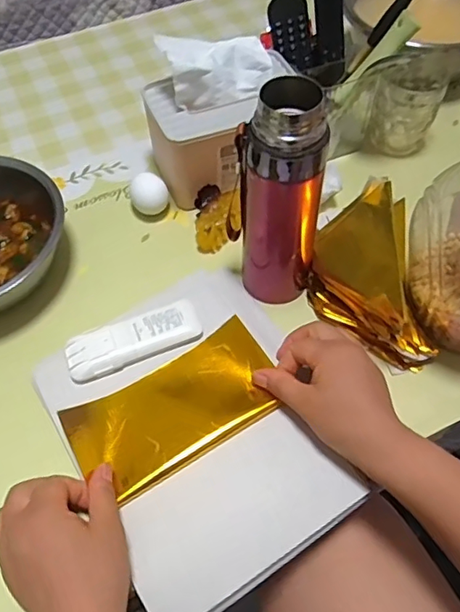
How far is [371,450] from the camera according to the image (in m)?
0.38

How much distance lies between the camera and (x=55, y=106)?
2.343ft

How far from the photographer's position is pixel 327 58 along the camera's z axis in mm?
620

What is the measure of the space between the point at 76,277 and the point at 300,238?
0.25m

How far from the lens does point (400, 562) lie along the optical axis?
457 millimetres

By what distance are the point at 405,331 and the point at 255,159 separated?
205 millimetres

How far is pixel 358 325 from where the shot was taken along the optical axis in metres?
0.49

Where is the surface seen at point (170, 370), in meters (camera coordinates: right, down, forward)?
(-0.054, 0.059, 0.473)

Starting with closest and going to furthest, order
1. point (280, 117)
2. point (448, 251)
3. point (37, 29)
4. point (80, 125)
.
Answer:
point (280, 117) → point (448, 251) → point (80, 125) → point (37, 29)

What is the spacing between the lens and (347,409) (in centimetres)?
39.4

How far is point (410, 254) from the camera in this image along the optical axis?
495 mm

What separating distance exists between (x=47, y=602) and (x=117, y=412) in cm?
15.1

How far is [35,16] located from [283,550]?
120.1 cm

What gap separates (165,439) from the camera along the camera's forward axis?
43.4 cm

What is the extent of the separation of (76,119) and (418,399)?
556 millimetres

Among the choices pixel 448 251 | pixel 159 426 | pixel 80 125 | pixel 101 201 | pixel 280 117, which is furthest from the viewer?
pixel 80 125

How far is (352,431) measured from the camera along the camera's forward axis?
39.0 centimetres

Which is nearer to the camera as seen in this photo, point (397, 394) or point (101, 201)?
point (397, 394)

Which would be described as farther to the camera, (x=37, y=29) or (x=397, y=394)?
(x=37, y=29)

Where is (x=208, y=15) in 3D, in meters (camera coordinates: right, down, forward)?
(-0.034, -0.459, 0.821)

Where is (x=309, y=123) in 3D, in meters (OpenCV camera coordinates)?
(0.057, -0.131, 0.374)

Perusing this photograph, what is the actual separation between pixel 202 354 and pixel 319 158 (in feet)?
0.65

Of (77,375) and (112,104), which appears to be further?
(112,104)
